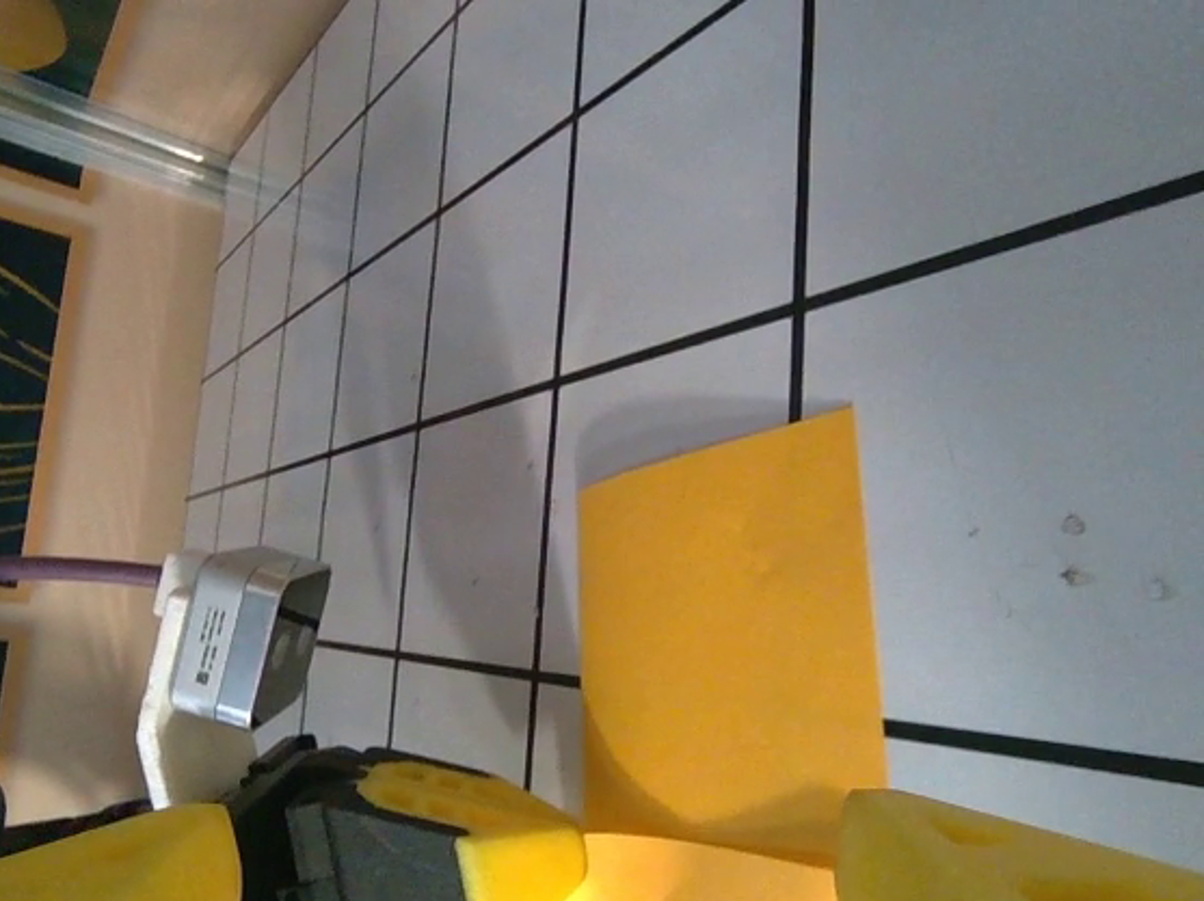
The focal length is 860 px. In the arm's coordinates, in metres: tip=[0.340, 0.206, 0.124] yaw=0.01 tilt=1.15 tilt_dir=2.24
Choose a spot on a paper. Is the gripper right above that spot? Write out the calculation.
Paper: pixel (727, 627)
Where the gripper would land: (1033, 827)
Gap right in the image ≈ -0.065 m
Gap up in the image ≈ 0.050 m
Image right, in the arm's axes = (cos(yaw), sin(yaw)) = (cos(0.01), sin(0.01)) = (1.000, 0.010)
Image up, in the arm's axes = (-sin(yaw), cos(yaw)) = (-0.010, 1.000)
Move = gap right · image right + gap up · image up = -0.065 · (1.000, 0.010) + 0.050 · (-0.010, 1.000) = (-0.066, 0.049) m
Goal = tip + move = (0.340, 0.206) + (-0.066, 0.049) = (0.274, 0.255) m
Distance to move = √((-0.066)² + 0.049²) = 0.082 m
Lined up (within 0.02 m)? 0.082 ≥ 0.02, so no
